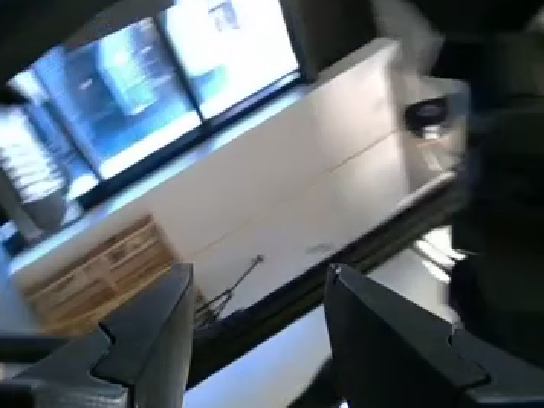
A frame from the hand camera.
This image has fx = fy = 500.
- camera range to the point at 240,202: 354 cm
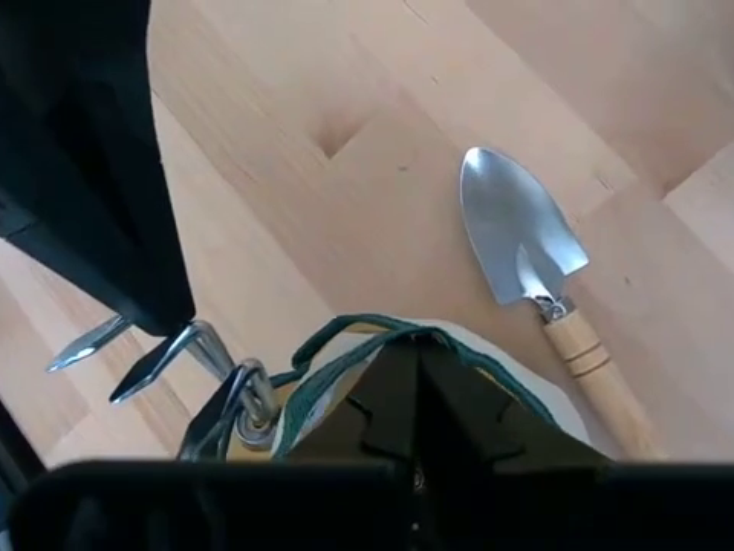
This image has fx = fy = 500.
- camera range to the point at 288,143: 25 cm
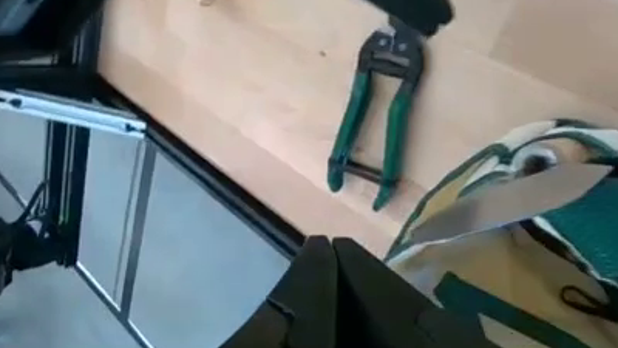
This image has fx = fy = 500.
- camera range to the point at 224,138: 46 cm
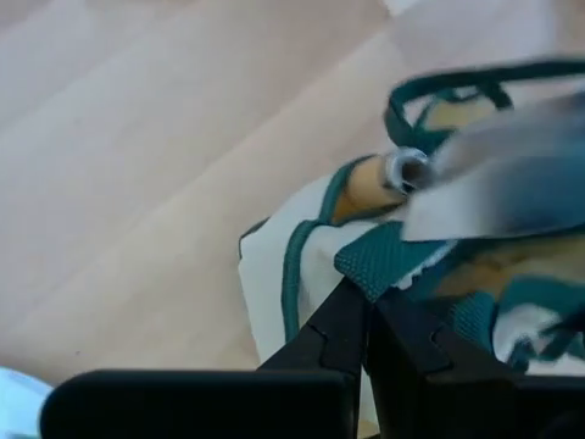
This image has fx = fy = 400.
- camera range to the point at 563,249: 11 cm
